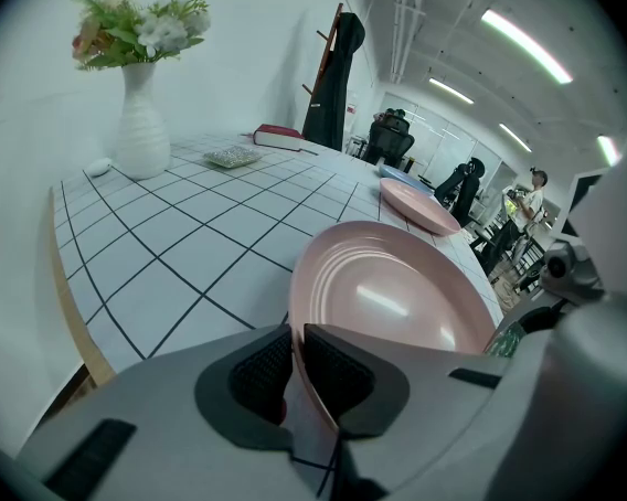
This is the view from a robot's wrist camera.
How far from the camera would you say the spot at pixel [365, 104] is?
274.5cm
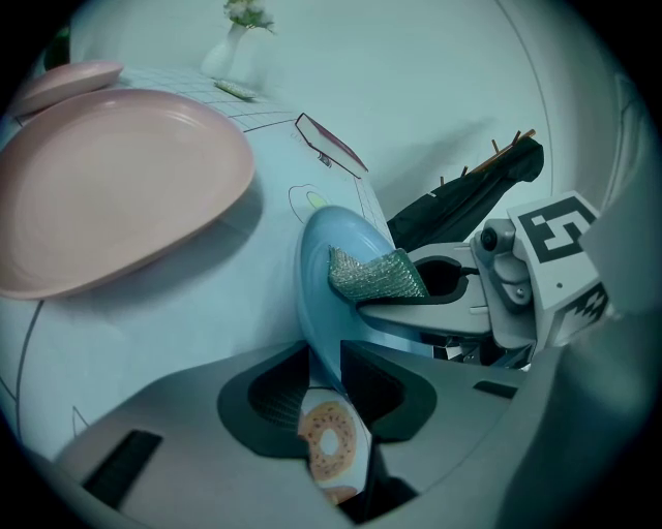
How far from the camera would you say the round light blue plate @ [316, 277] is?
14.3cm
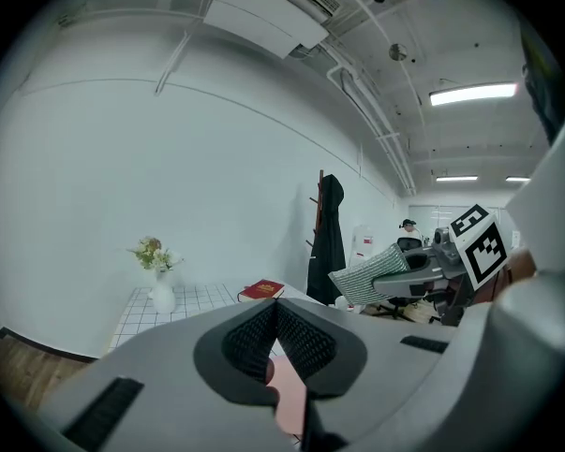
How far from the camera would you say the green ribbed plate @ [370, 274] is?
19.3cm
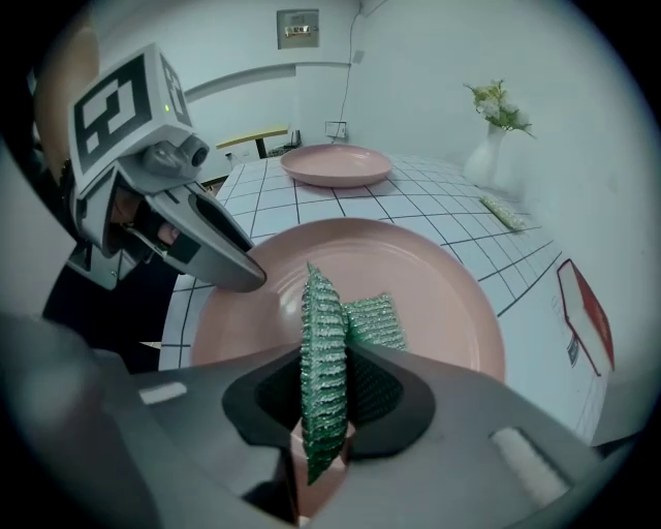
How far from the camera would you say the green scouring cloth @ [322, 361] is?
6.5cm
